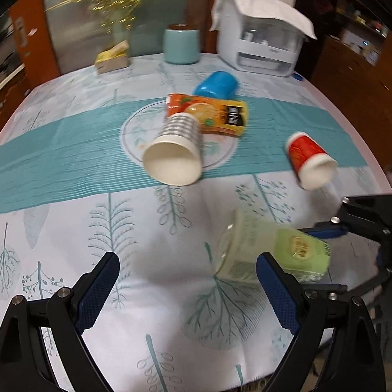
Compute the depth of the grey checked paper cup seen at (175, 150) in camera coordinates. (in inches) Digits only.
8.0
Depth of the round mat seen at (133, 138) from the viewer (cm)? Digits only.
28.5
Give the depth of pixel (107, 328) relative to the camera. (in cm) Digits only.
14.7
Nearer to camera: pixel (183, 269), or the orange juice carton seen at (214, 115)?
pixel (183, 269)
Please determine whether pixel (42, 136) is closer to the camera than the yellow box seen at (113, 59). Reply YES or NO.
YES
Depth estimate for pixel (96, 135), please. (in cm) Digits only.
28.6
